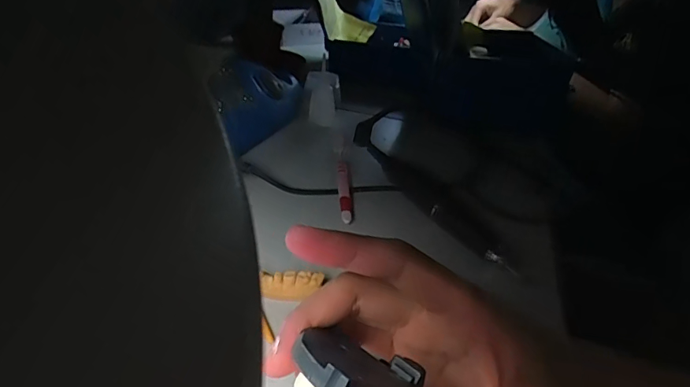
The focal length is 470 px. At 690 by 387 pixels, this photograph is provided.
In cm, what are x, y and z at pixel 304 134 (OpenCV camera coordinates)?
(-5.0, -7.4, 58.9)

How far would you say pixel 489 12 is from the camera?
101.4 cm

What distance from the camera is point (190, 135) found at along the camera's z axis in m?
0.49

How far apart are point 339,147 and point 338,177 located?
0.08 meters

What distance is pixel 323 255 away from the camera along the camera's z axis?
188 mm

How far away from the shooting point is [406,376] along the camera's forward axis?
0.671ft

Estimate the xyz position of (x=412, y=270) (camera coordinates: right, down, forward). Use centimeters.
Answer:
(2.8, 3.2, 19.6)

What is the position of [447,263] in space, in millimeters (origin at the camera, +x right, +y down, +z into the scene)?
(85, 58, 393)

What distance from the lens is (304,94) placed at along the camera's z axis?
629mm

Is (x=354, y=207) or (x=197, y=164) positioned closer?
(x=354, y=207)

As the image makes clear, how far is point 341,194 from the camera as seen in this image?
1.468 ft

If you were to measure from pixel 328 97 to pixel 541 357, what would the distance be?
0.44 metres

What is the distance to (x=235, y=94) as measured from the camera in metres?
0.52

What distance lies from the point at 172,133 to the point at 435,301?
1.235 feet

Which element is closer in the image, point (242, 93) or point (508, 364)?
point (508, 364)

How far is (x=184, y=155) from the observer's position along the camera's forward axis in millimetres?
500

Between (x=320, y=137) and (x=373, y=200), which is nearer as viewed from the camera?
(x=373, y=200)

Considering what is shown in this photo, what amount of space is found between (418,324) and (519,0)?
104.9 centimetres

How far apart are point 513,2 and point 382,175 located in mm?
745

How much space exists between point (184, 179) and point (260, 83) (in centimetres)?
14.2

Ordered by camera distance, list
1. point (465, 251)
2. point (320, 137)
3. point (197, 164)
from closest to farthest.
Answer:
point (465, 251) < point (197, 164) < point (320, 137)

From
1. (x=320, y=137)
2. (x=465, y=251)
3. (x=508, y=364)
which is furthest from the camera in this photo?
(x=320, y=137)

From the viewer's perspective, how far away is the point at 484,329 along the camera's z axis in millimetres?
201
